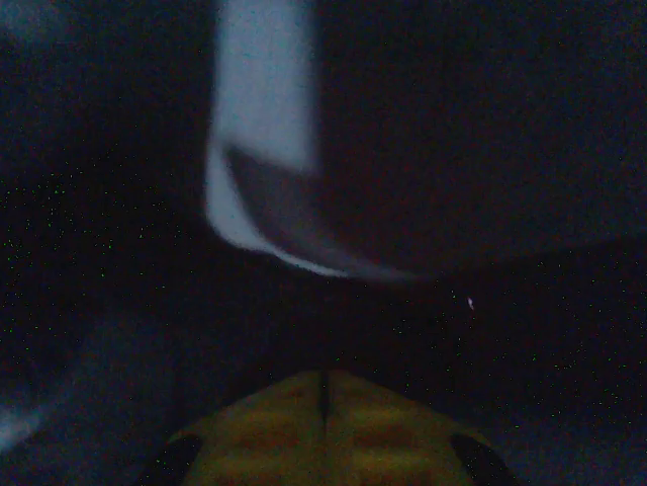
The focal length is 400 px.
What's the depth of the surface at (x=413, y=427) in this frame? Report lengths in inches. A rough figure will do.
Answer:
Roughly 3 in
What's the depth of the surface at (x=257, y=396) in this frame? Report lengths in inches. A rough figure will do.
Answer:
Roughly 3 in
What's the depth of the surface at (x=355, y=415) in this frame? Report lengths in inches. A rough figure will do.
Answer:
Roughly 3 in
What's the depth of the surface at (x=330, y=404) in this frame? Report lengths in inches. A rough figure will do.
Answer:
Roughly 3 in
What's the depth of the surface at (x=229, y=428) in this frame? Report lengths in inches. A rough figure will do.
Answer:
Roughly 3 in
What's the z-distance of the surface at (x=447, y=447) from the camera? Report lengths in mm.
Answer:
Roughly 61 mm
